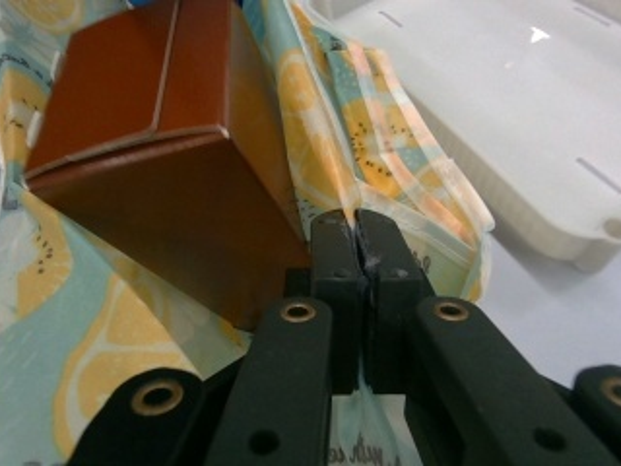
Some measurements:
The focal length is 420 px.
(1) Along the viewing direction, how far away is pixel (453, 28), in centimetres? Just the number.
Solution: 36.4
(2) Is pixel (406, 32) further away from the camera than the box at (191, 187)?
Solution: yep
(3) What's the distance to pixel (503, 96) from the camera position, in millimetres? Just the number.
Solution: 313
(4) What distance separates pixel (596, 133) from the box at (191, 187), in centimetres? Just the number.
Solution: 29.0
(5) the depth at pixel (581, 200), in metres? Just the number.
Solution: 0.256
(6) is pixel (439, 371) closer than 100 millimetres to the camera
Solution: yep
